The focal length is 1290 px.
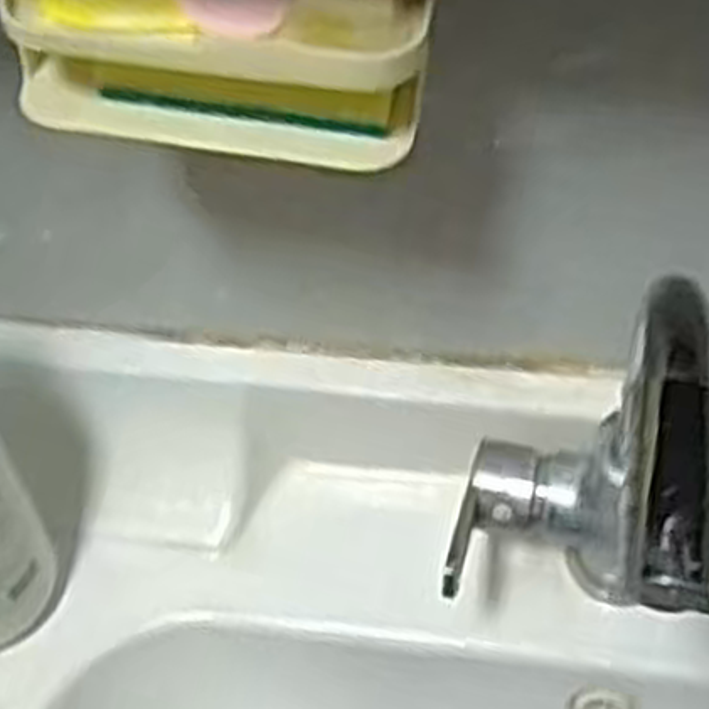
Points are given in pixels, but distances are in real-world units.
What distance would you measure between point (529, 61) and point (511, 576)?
0.28m

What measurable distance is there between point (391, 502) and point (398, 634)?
63 mm

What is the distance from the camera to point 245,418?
0.68m

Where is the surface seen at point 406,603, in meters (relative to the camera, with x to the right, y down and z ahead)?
(0.026, 0.123, 0.664)

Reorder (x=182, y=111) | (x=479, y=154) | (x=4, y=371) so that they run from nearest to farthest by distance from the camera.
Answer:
(x=182, y=111), (x=479, y=154), (x=4, y=371)

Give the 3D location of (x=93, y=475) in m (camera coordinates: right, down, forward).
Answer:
(-0.139, 0.063, 0.693)

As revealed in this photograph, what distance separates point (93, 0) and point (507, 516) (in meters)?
0.32

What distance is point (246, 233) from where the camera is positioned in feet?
1.98

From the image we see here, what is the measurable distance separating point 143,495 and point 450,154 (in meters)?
0.26

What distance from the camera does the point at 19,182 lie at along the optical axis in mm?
603

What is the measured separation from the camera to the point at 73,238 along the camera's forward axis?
24.63 inches

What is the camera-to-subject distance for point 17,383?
68.5 cm

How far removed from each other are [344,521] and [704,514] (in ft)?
1.03

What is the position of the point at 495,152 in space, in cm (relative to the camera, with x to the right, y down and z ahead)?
(5.9, -8.4, 53.0)

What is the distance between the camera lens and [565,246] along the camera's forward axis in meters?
0.57

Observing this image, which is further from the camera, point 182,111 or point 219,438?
point 219,438

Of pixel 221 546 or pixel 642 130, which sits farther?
pixel 221 546

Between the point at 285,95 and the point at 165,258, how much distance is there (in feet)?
0.75

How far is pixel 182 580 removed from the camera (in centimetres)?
68.1

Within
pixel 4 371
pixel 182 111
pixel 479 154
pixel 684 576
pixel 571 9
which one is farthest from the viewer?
pixel 4 371

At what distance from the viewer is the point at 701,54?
470 millimetres

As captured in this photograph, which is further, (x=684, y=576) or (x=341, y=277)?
(x=341, y=277)

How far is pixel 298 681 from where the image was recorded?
70.7cm
